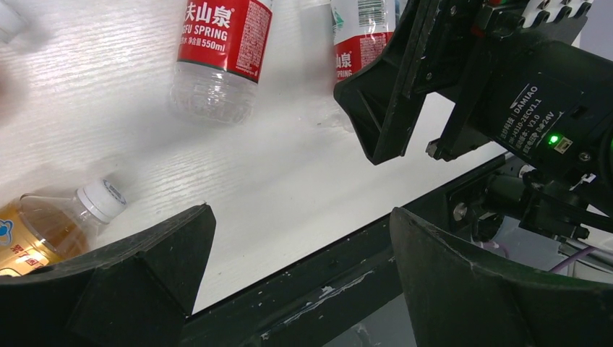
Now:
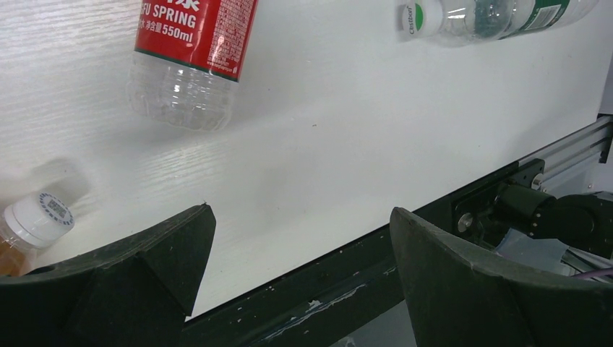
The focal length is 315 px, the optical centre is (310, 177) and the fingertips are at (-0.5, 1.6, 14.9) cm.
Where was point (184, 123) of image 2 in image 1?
[218, 117]
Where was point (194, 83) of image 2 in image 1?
[226, 84]
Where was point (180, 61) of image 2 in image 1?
[215, 66]
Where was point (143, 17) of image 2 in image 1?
[185, 35]
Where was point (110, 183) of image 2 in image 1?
[153, 174]
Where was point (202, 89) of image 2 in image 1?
[231, 89]
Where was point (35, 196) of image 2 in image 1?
[100, 180]
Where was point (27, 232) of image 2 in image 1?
[96, 208]
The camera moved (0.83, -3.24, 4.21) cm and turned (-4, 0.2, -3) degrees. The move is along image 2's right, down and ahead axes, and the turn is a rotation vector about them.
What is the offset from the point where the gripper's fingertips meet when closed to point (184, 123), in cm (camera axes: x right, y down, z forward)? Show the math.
In image 1: (218, 117)
Lens distortion: small
Without the rotation = (218, 117) rotated by (4, -0.2, 3) degrees = (219, 89)
Shift in x = 219 - 184 = 35 px
Pixels from centre = 219 - 310 = -91 px
Depth = (focal length · move right - pixels from centre · move ahead) / shift = (315 · 0.83 - (-91) · 4.21) / 35 = (261.45 - (-383.11)) / 35 = 644.56 / 35 = 18.4 cm
Right of the camera = (x - centre x) · depth / focal length = (184 - 310) · 18.4 / 315 = -7.4 cm
Down from the camera = (y - centre y) · depth / focal length = (123 - 177) · 18.4 / 315 = -3.2 cm
Offset = (right, down, depth) - fingertips = (-7.4, -3.2, 18.4) - (-0.5, 1.6, 14.9) = (-6.9, -4.8, 3.5) cm
If I closed now, would that point be between the fingertips? no
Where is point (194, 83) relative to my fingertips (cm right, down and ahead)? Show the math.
In image 1: (226, 84)
Lens distortion: small
Without the rotation = (226, 84) rotated by (4, -0.2, 3) degrees = (228, 55)
Shift in x = 228 - 194 = 34 px
Pixels from centre = 228 - 310 = -82 px
Depth = (focal length · move right - pixels from centre · move ahead) / shift = (315 · 0.83 - (-82) · 4.21) / 34 = (261.45 - (-345.22)) / 34 = 606.67 / 34 = 17.8 cm
Right of the camera = (x - centre x) · depth / focal length = (194 - 310) · 17.8 / 315 = -6.6 cm
Down from the camera = (y - centre y) · depth / focal length = (83 - 177) · 17.8 / 315 = -5.3 cm
Offset = (right, down, depth) - fingertips = (-6.6, -5.3, 17.8) - (-0.5, 1.6, 14.9) = (-6.1, -6.9, 2.9) cm
If I closed now, would that point be between the fingertips? no
